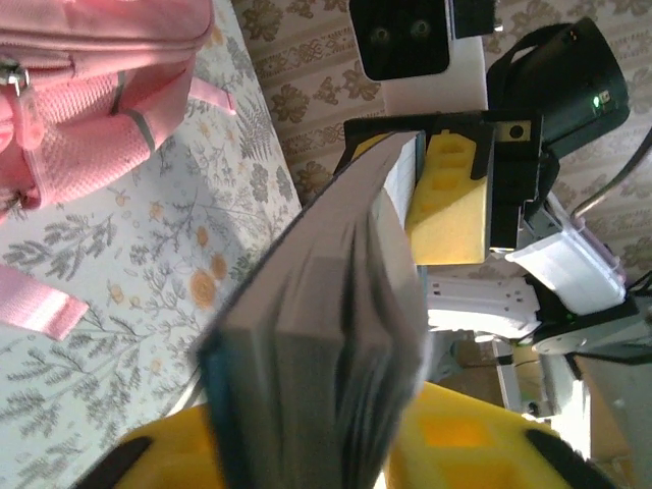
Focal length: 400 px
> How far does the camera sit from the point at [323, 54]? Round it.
about 0.66m
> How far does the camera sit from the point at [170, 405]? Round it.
about 0.32m
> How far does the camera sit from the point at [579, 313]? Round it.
about 0.44m
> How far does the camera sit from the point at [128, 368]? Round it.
about 0.29m
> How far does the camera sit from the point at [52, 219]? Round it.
about 0.26m
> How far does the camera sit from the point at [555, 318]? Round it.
about 0.46m
